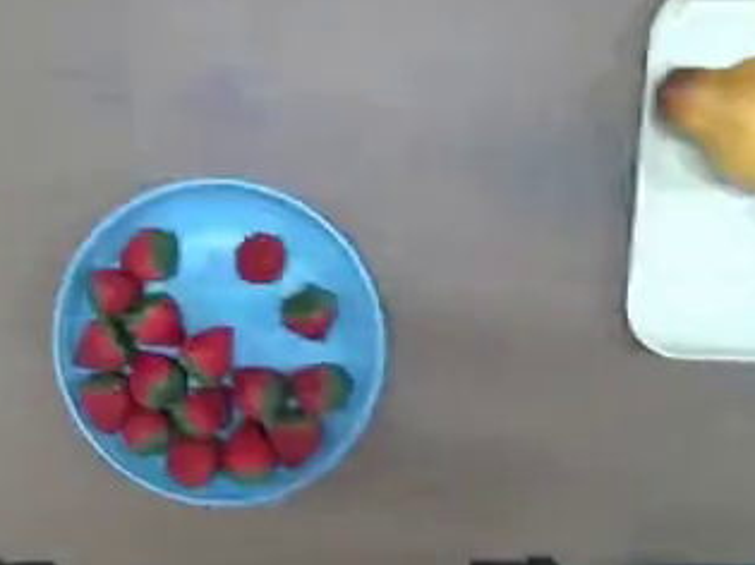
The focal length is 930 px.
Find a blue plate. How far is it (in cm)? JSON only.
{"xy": [212, 214], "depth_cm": 55.9}
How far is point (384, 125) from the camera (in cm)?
55.6
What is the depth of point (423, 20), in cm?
54.7
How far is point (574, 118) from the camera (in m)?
0.552
